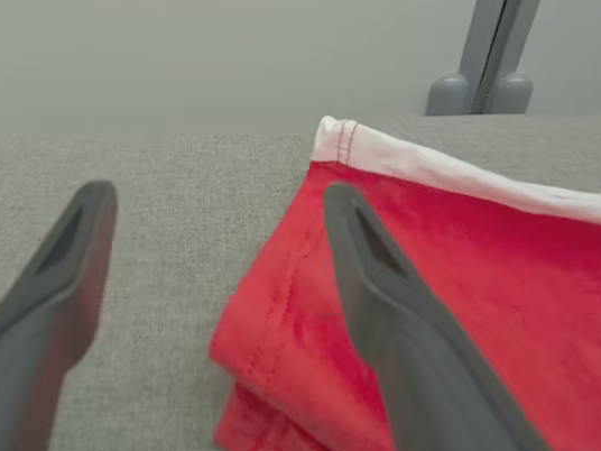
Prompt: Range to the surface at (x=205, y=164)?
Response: 268 mm

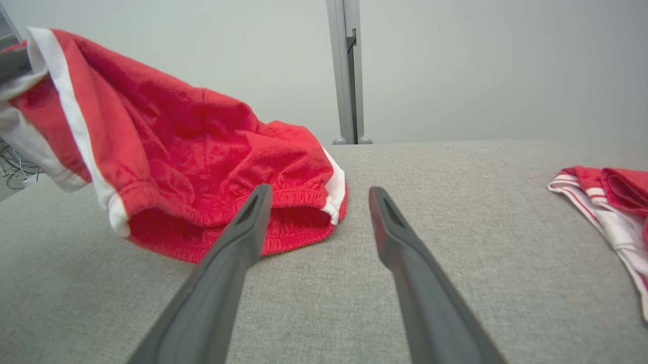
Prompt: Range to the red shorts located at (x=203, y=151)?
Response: 216 mm

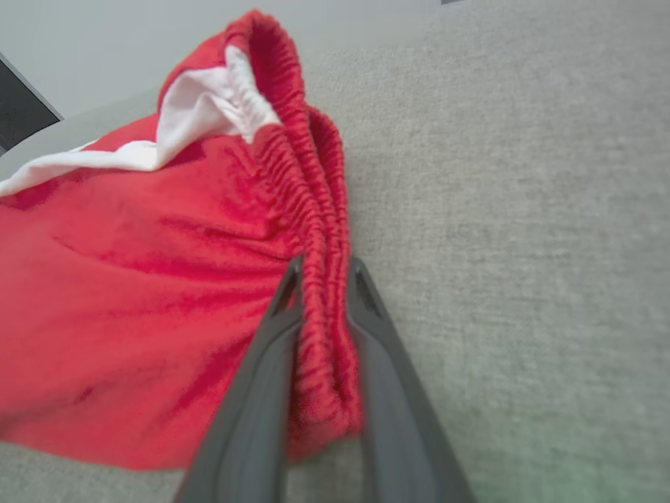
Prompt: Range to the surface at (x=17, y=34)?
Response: 692 mm

